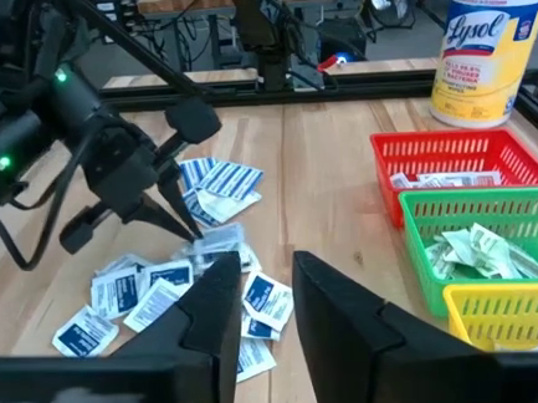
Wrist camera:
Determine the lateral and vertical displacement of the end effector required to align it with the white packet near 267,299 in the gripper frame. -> The alignment correction needed for the white packet near 267,299 in the gripper's own frame is 1.6 centimeters right and 14.8 centimeters down.
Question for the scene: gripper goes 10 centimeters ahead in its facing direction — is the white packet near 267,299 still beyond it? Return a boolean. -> True
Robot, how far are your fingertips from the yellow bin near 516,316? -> Distance from the claw tips to the yellow bin near 516,316 is estimated at 27.0 centimeters.
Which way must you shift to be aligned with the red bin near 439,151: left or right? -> Aligning the TCP with the red bin near 439,151 requires a shift to the right.
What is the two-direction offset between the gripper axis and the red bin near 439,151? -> Aligning the claw with the red bin near 439,151 in gripper coordinates takes 22.4 centimeters right and 5.1 centimeters down.
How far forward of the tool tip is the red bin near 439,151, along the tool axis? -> The axial distance from the jaws to the red bin near 439,151 is 36.4 centimeters.
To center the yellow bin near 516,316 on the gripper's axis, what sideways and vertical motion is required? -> To line the gripper up with the yellow bin near 516,316 in its own frame, it should move 19.1 centimeters right and 12.2 centimeters down.
